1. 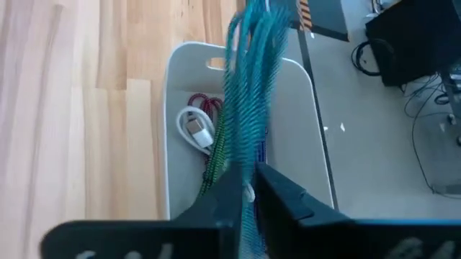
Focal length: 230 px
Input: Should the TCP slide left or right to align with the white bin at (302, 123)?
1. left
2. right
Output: 2.
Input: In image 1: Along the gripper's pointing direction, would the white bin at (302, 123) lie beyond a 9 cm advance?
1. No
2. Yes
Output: 2.
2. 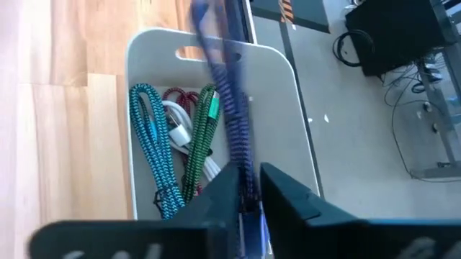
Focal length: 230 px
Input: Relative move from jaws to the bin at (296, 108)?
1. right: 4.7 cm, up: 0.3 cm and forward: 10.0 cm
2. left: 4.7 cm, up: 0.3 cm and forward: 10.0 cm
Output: 1.
